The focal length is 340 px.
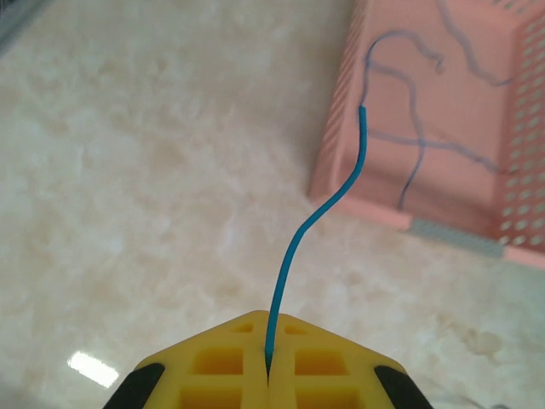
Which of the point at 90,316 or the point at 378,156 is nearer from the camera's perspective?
the point at 90,316

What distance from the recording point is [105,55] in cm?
29.7

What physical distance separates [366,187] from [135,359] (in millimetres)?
252

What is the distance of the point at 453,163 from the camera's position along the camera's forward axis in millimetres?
342

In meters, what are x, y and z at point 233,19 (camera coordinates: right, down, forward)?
(-0.032, -0.183, 0.324)

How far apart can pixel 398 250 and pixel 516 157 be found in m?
0.154

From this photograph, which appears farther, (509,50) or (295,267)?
(509,50)

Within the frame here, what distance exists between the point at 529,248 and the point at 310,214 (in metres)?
0.193

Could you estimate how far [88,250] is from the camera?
0.896 ft

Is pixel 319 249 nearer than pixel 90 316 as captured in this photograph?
No

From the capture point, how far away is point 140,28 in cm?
30.6

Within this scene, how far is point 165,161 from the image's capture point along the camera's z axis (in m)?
0.294

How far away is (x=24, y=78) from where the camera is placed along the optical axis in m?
0.282

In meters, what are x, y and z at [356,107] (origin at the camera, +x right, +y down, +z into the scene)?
(0.088, -0.098, 0.329)

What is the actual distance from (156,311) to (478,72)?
40.7cm

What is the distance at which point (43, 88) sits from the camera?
28.4cm

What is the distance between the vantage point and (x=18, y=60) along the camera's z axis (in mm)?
283
